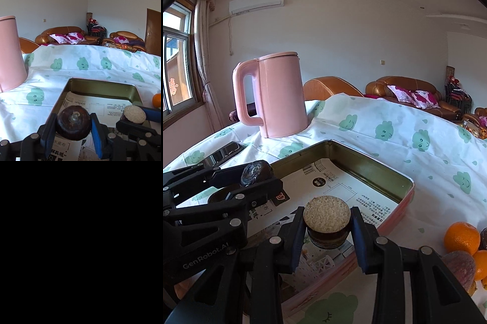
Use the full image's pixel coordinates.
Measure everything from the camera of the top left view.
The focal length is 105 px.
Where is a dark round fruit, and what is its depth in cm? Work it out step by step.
Location: (74, 124)
Edge pixels: (56, 121), (91, 124)
Apparent size = √((91 − 56)² + (124 − 121)²) = 35 px
Actual size ≈ 3.5 cm
Depth = focal length × actual size ÷ apparent size = 105 × 3.5 ÷ 35 = 10.5 cm
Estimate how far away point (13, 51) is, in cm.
25.1
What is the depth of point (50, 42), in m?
2.282
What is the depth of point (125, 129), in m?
0.110
